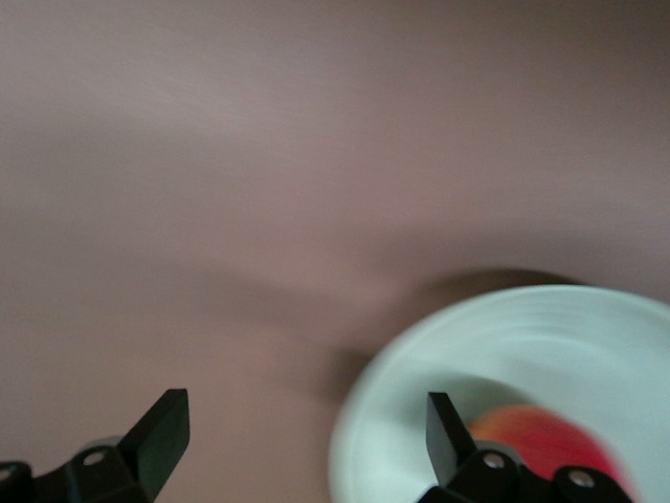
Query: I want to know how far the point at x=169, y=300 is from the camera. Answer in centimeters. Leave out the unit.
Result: 25.3
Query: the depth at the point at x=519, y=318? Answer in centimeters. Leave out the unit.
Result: 22.6
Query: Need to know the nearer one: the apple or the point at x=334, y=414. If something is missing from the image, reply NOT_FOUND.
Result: apple
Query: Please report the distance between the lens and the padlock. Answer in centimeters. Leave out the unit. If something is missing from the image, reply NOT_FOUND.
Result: NOT_FOUND
